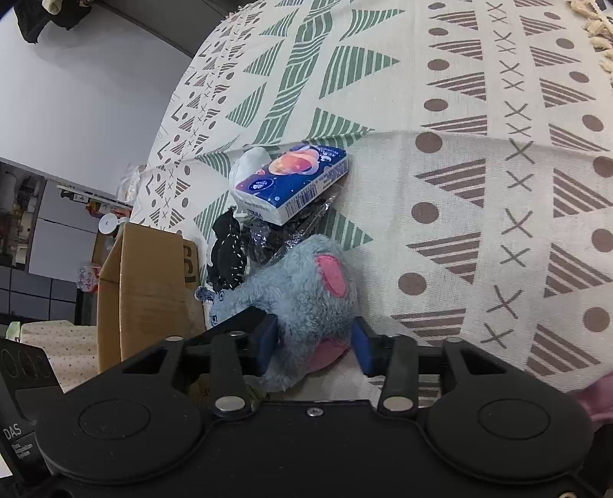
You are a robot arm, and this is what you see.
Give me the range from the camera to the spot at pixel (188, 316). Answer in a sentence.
The spot at pixel (188, 316) appears at a camera distance of 10.3 inches.

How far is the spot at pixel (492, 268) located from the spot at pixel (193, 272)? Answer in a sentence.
Measured point to point, the spot at pixel (492, 268) and the spot at pixel (193, 272) are 11.2 inches apart.

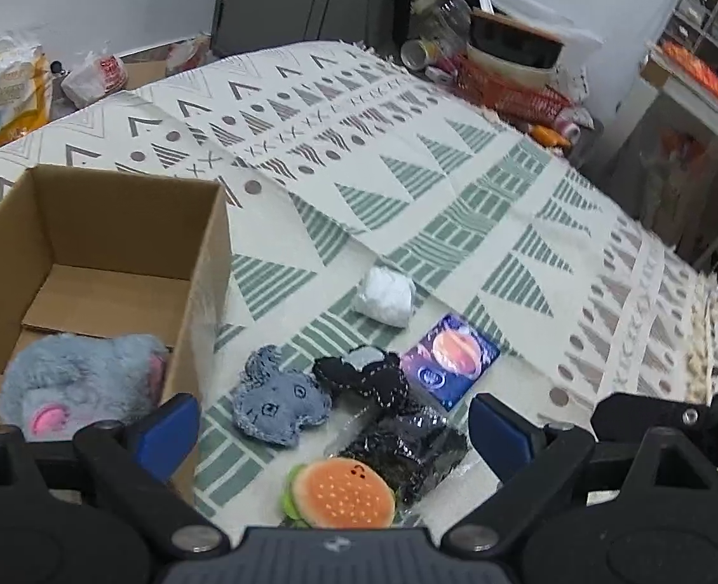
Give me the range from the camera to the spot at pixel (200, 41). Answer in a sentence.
The spot at pixel (200, 41) appears at a camera distance of 53.5 inches.

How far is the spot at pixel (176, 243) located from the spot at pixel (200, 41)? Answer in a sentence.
Measured point to point, the spot at pixel (176, 243) and the spot at pixel (200, 41) are 54.3 inches apart.

